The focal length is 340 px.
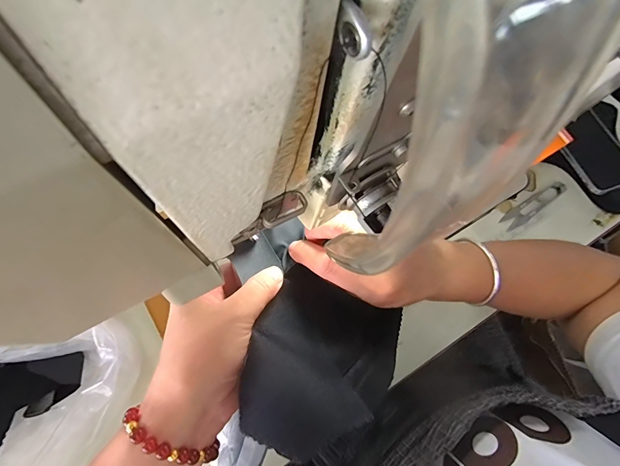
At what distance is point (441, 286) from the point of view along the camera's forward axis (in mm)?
286

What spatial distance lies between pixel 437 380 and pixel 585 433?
26.4 centimetres

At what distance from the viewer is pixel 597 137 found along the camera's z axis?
1.711 feet

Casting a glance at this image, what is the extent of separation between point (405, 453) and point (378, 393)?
0.293 feet

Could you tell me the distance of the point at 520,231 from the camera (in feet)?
1.584

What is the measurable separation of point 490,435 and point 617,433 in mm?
77

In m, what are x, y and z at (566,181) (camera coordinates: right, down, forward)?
(0.374, -0.075, 0.503)

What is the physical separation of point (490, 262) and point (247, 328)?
0.218m

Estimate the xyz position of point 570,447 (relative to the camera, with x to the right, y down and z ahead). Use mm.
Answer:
(177, 146, 234)

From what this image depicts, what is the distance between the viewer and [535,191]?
50.6cm

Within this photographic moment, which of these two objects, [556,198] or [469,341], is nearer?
[556,198]

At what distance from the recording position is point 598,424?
0.236 metres

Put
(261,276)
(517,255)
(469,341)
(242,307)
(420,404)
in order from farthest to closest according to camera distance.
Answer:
1. (469,341)
2. (420,404)
3. (517,255)
4. (261,276)
5. (242,307)

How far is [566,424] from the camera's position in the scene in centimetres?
25.7

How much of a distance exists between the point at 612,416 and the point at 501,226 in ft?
0.945

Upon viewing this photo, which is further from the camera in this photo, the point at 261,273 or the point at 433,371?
the point at 433,371

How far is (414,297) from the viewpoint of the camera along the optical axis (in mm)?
279

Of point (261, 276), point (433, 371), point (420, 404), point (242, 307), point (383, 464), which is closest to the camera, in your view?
point (242, 307)

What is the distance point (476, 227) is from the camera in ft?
1.571

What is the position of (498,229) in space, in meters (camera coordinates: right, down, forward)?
(0.264, -0.005, 0.483)

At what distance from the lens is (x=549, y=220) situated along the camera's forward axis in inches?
19.15

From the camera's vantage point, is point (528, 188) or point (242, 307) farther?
point (528, 188)

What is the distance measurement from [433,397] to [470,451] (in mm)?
240
